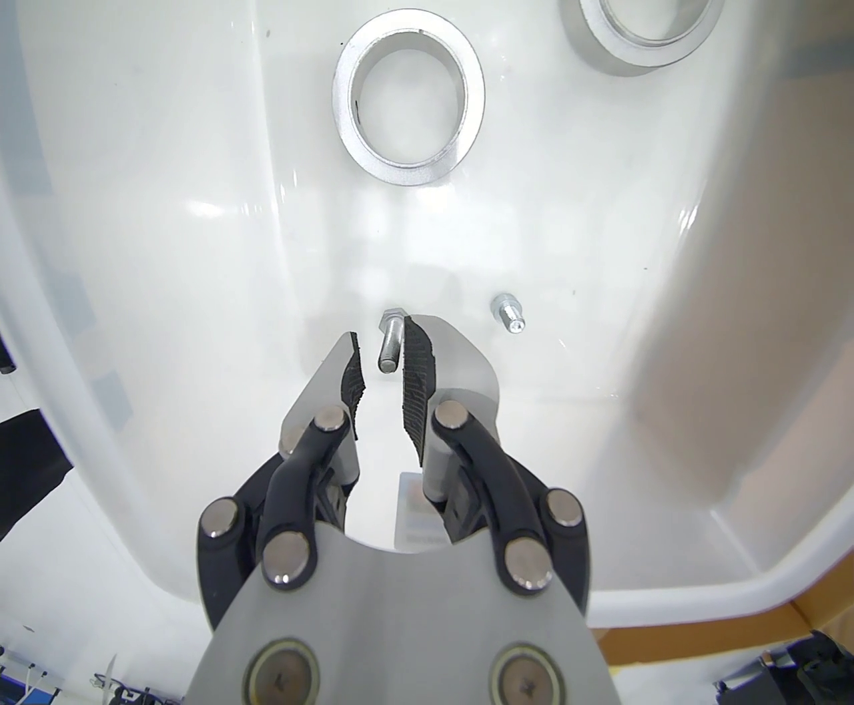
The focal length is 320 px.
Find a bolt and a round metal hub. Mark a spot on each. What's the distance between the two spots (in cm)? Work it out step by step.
Bolt: pixel (505, 307), depth ~ 14.0 cm
Round metal hub: pixel (395, 30), depth ~ 9.4 cm
Gap across the image ~ 9.3 cm
Depth gap = 14.0 - 9.4 = 4.6 cm
Distance = sqrt(gap across the image**2 + depth gap**2) = sqrt(9.3**2 + 4.6**2) = 10.4 cm
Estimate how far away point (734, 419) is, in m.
0.108
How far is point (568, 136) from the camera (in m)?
0.116
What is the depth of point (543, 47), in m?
0.103
